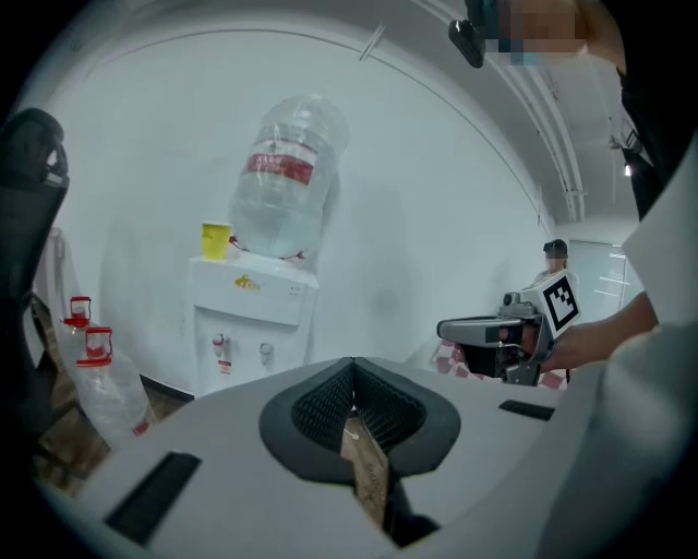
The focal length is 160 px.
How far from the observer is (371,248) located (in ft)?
2.236

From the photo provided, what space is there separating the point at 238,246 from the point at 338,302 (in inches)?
16.96

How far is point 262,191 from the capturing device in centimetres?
32.4

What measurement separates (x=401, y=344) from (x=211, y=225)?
35.80 inches

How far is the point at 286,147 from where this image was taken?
31.0 centimetres

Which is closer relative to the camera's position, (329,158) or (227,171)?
(329,158)

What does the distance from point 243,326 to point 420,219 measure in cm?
80.8

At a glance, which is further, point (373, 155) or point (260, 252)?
point (373, 155)

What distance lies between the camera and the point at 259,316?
32.1cm

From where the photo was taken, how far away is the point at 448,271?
83.1 cm

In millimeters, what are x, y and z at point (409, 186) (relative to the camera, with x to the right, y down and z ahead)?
(279, -433, 686)

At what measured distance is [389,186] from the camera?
0.660m

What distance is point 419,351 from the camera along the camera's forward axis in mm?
871

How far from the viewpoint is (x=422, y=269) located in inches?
30.49

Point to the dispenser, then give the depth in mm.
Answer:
[252,326], 347 mm

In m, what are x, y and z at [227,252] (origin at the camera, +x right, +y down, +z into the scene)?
(-0.285, -0.060, 0.329)

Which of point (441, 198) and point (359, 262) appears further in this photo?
point (441, 198)

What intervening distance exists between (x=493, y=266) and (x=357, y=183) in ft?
3.671
